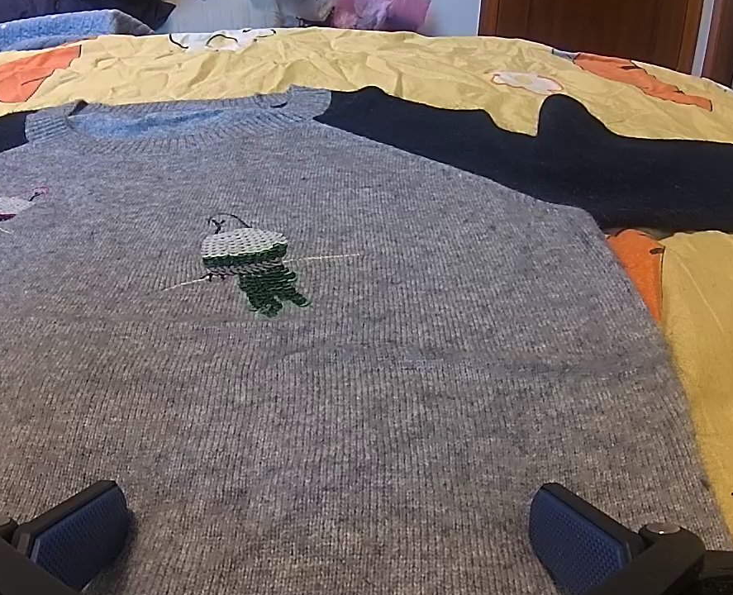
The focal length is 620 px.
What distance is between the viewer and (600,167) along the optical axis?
319 millimetres

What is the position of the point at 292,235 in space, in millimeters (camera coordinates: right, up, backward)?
(-30, 26, -250)

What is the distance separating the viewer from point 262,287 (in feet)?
0.716

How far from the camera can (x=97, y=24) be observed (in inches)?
29.27

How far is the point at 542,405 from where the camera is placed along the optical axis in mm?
170

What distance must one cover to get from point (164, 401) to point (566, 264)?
0.158 metres

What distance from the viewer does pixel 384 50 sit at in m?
0.529

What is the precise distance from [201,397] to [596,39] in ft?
7.942

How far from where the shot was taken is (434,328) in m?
0.199

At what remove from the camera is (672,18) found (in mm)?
2067

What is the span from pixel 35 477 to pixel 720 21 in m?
1.427

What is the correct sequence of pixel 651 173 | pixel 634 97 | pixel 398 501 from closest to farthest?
pixel 398 501
pixel 651 173
pixel 634 97

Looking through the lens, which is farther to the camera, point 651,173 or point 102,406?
point 651,173

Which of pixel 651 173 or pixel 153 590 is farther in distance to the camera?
pixel 651 173

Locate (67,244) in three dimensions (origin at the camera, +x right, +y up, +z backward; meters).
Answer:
(-0.126, 0.024, -0.239)

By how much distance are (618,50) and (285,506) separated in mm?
2489

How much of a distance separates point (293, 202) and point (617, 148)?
0.204 meters

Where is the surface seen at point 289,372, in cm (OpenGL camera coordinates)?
(-2.2, -2.2, -17.9)

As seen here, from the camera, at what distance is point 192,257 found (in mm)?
234

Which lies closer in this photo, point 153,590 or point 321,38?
point 153,590

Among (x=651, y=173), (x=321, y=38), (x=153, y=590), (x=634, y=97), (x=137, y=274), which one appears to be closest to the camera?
(x=153, y=590)

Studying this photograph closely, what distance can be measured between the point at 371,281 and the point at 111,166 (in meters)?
0.181

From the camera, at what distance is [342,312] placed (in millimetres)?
205
